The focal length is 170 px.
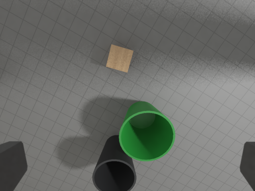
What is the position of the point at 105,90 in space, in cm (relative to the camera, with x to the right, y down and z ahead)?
(-4.0, -1.0, 31.6)

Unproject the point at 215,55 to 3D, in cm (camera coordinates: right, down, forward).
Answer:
(15.6, -7.1, 30.2)

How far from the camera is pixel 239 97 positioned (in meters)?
0.325

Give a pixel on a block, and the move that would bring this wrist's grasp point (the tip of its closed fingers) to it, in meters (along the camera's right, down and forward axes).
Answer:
(119, 58), offset (-0.014, -0.088, 0.181)

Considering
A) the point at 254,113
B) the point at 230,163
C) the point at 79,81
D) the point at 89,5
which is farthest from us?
the point at 230,163

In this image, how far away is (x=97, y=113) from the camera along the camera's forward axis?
32.8 cm

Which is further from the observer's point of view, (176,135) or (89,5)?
(176,135)

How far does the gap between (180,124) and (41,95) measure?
27.0cm

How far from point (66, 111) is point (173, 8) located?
10.43 inches

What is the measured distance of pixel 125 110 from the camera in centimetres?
32.7

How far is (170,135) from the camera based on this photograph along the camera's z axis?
26.1cm

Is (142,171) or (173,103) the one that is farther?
(142,171)

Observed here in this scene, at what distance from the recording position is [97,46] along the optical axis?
0.295 metres

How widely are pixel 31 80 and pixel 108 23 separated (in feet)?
0.561

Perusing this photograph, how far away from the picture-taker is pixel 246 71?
0.311m

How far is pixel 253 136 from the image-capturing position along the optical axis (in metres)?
0.348

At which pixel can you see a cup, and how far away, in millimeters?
[146, 133], 319 millimeters

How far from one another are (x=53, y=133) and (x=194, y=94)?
0.284m

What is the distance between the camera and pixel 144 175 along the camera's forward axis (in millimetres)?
369
